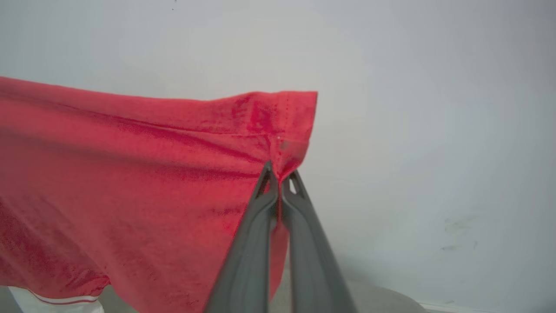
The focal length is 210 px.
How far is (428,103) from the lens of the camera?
0.375m

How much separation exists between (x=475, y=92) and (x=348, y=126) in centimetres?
22.1

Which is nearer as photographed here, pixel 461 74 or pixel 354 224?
pixel 461 74

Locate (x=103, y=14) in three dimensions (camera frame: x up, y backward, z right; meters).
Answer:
(0.262, -0.382, -0.330)

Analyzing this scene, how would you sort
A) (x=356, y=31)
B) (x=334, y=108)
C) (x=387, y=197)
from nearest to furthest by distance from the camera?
(x=356, y=31) < (x=334, y=108) < (x=387, y=197)

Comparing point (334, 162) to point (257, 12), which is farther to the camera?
point (334, 162)

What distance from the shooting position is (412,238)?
1.737 feet

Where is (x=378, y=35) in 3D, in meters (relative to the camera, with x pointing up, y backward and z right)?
(0.190, -0.336, 0.162)

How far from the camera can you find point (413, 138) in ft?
1.336

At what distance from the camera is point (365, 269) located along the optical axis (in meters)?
0.607

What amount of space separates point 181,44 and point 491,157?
0.634m

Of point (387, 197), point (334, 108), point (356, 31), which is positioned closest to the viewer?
point (356, 31)

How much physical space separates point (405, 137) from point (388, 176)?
3.69 inches

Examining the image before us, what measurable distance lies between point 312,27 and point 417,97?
22.0 cm

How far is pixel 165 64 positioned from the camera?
0.404m

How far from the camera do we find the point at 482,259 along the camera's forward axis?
21.16 inches

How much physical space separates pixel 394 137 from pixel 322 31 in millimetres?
237

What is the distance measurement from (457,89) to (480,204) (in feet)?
0.937

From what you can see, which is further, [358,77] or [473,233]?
[473,233]

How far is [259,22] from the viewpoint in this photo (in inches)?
13.83

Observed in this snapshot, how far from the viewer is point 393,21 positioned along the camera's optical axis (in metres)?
0.324

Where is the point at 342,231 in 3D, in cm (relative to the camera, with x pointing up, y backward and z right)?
(-20.1, -54.6, 16.7)

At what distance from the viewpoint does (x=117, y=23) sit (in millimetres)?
386
